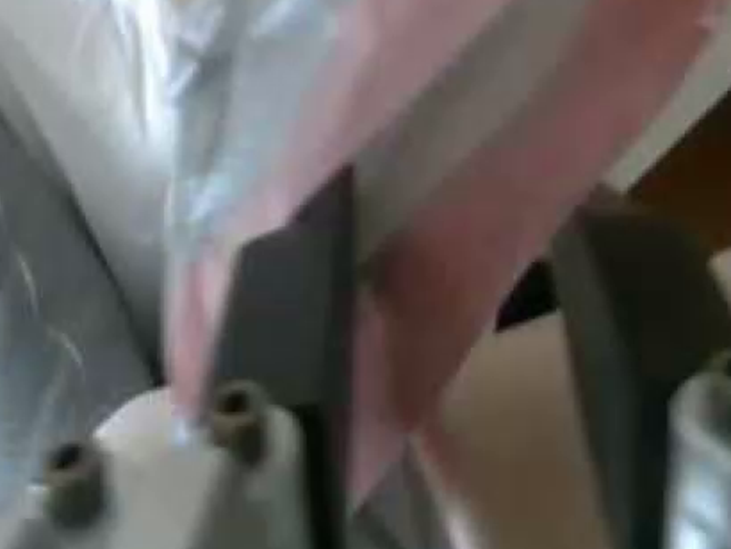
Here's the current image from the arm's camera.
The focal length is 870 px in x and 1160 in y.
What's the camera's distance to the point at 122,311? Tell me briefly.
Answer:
Close to 75.2 centimeters.
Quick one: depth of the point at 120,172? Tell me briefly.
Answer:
Close to 74.3 centimeters.
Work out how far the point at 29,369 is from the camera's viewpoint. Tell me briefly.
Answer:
Approximately 67.7 centimeters.
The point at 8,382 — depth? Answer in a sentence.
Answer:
That's 67.6 centimeters.
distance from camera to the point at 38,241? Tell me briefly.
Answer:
71.0 centimeters, roughly.
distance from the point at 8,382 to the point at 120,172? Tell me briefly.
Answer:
About 15.6 centimeters.
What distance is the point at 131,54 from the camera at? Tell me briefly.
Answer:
Maybe 72.9 centimeters.
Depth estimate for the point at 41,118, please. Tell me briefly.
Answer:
Estimated at 73.9 centimeters.
